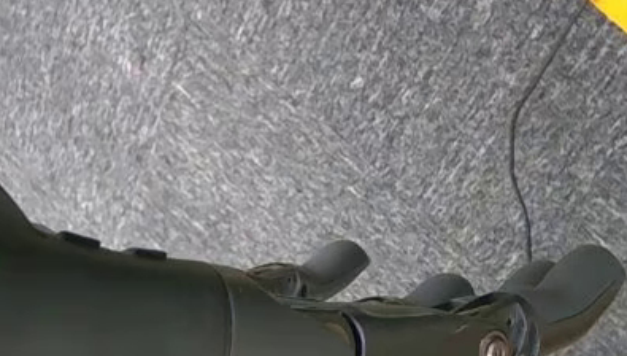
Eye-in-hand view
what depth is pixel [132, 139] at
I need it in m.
about 1.082 m
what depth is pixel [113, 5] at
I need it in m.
about 1.006 m
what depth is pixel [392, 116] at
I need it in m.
about 0.784 m
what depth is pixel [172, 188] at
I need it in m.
about 1.071 m
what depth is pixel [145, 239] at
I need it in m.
about 1.158 m
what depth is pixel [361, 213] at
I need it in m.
about 0.863 m
